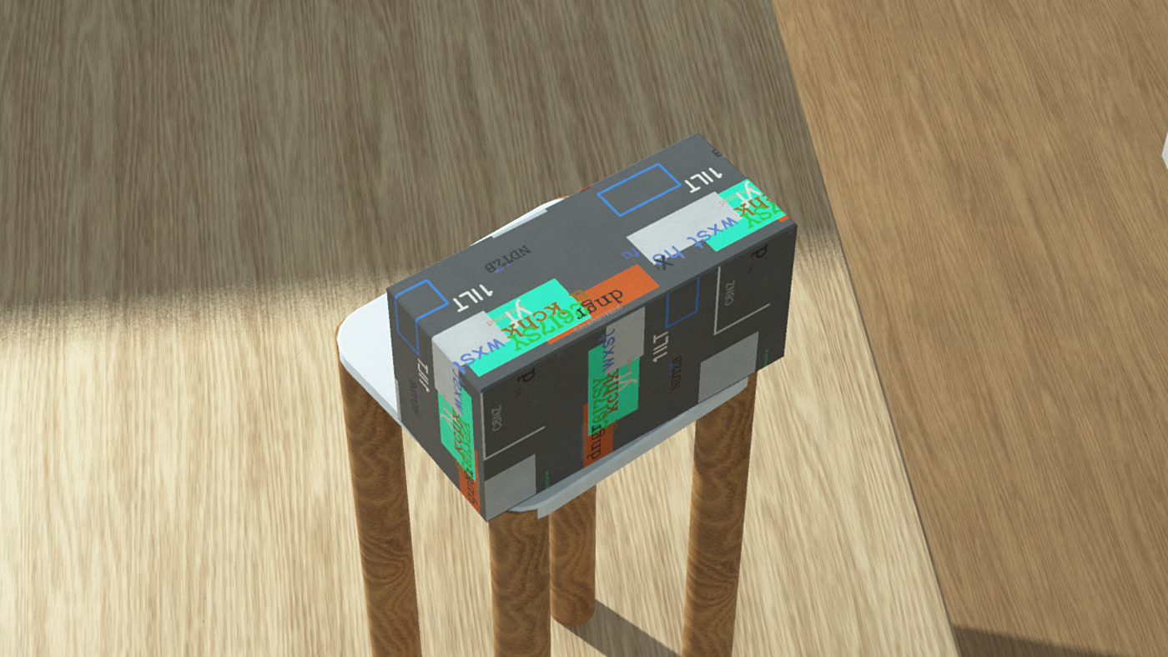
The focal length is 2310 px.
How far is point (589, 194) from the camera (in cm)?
77.0
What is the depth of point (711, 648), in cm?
93.2
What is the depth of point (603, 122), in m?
1.262
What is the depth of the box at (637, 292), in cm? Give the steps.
Physical span ≈ 14.7 cm
Endpoints: (403, 423), (782, 212)
Span in pixels = sqrt((782 - 403)^2 + (423 - 212)^2) = 434 px
Distance from the camera = focal length * physical span / span in pixels = 2310 * 14.7 / 434 = 78.2 cm
